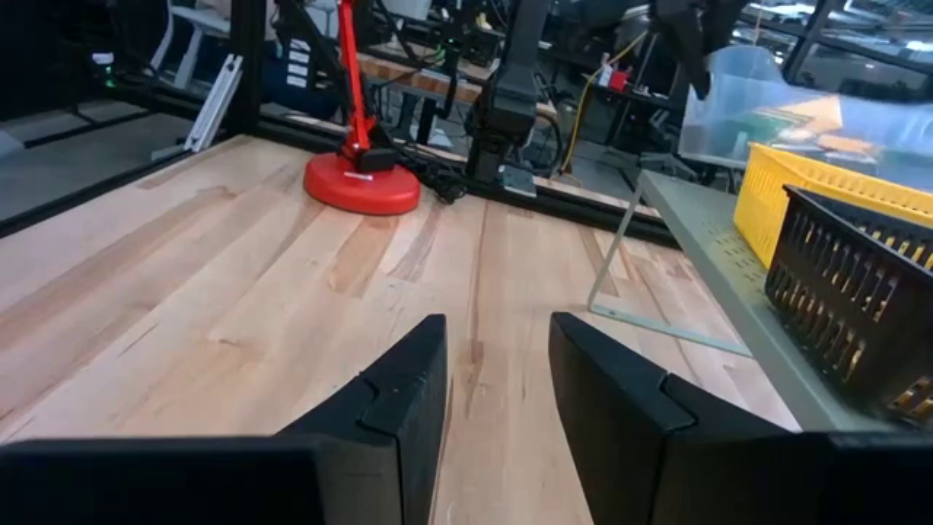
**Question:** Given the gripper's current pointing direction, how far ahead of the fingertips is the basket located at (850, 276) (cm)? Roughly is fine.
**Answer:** Approximately 6 centimetres.

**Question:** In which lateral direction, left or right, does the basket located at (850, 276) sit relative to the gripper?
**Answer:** Right.

